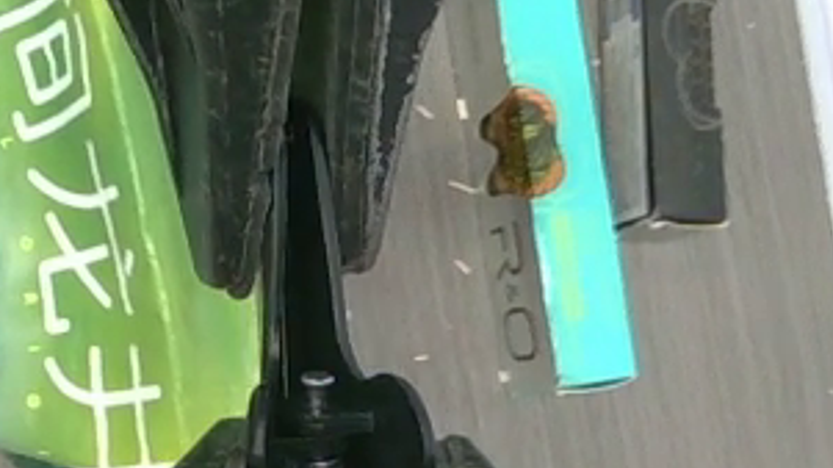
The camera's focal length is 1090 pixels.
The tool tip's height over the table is 30 centimetres.
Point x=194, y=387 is 19 centimetres above the table.
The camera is 44 centimetres above the table.
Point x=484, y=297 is 0 centimetres above the table.
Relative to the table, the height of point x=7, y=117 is 15 centimetres.
